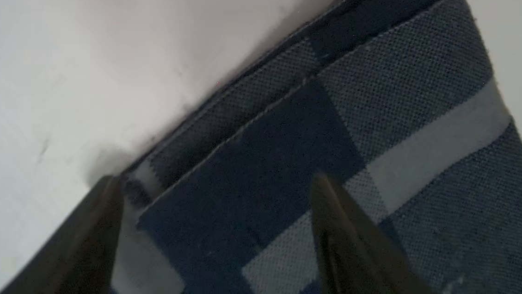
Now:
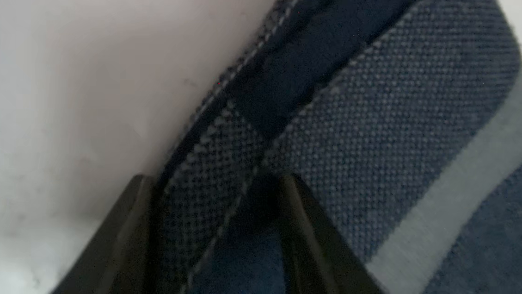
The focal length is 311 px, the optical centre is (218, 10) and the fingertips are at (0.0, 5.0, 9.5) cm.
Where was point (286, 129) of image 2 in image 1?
[335, 62]
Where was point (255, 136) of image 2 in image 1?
[316, 60]
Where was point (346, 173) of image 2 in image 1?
[365, 102]
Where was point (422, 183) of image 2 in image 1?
[411, 126]
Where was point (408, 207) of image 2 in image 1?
[400, 138]
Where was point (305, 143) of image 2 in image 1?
[345, 74]
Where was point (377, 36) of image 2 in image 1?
[398, 24]
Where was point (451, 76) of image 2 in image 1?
[439, 62]
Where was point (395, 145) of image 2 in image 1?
[397, 95]
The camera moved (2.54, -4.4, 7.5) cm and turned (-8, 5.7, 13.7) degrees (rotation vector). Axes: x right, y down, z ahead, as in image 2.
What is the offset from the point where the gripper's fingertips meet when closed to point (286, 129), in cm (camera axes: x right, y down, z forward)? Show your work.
Match in image 1: (335, 62)
Lens distortion: small
Corrected for the turn = (335, 62) rotated by (8, -5.7, -13.7) degrees = (304, -7)
Disparity in y = -7 - 129 = -136 px
Pixels from centre = -7 - 10 = -17 px
Depth = (focal length · move down - pixels from centre · move ahead) / disparity = (311 · (-4.4) - (-17) · 7.5) / (-136) = (-1368.4 - (-127.5)) / (-136) = -1240.9 / (-136) = 9.1 cm
Right of the camera ≈ 2.0 cm
Down from the camera ≈ 3.3 cm
From the fingertips = (right, down, depth) - fingertips = (2.0, 3.3, 9.1) - (0.0, 5.0, 9.5) = (2.0, -1.7, -0.4) cm
Would closing now pinch that exact spot? maybe
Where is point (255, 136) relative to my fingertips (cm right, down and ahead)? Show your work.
Match in image 1: (316, 60)
Lens distortion: small
Corrected for the turn = (316, 60) rotated by (8, -5.7, -13.7) degrees = (286, -4)
Disparity in y = -4 - 136 = -140 px
Pixels from centre = -4 - 10 = -14 px
Depth = (focal length · move down - pixels from centre · move ahead) / disparity = (311 · (-4.4) - (-14) · 7.5) / (-140) = (-1368.4 - (-105)) / (-140) = -1263.4 / (-140) = 9.0 cm
Right of the camera ≈ 1.1 cm
Down from the camera ≈ 3.4 cm
From the fingertips = (right, down, depth) - fingertips = (1.1, 3.4, 9.0) - (0.0, 5.0, 9.5) = (1.1, -1.6, -0.5) cm
Would closing now pinch that exact spot? maybe
